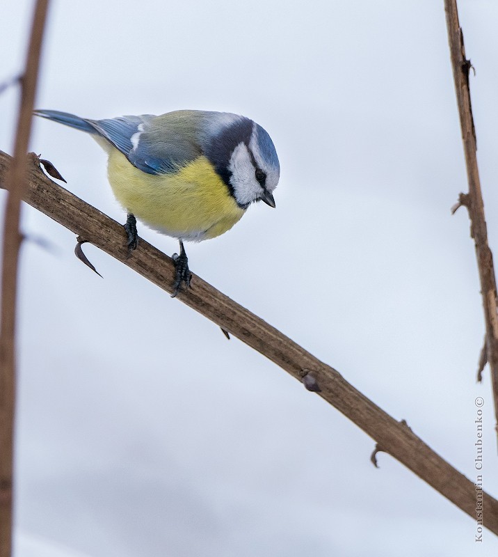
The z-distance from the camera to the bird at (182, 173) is 16.3in.
